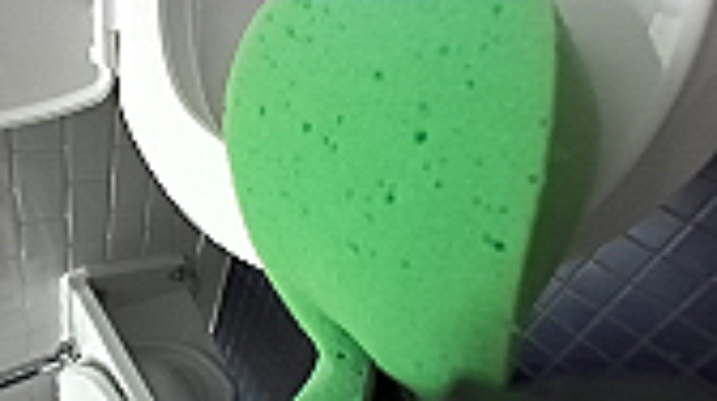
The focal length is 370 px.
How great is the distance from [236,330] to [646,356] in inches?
43.94

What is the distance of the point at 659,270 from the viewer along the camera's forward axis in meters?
0.46

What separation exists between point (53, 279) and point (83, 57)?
663 millimetres

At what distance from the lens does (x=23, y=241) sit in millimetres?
738

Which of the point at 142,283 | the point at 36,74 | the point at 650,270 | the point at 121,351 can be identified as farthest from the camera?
the point at 142,283

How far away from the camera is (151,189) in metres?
0.89

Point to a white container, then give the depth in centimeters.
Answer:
(138, 322), 95.9 centimeters

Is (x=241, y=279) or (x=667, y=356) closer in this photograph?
(x=667, y=356)

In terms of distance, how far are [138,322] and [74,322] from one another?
147 mm

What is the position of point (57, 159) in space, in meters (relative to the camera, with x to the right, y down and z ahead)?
(-0.554, -0.084, 0.706)

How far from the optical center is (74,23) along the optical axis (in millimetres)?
369

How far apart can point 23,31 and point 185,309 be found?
845 millimetres

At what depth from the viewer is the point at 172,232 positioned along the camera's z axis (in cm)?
99.7

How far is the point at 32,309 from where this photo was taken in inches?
32.35

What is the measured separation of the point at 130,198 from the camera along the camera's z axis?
857 millimetres

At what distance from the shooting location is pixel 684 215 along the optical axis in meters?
0.43

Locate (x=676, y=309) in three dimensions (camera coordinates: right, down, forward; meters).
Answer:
(0.403, 0.130, 0.454)

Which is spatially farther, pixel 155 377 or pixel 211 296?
pixel 211 296
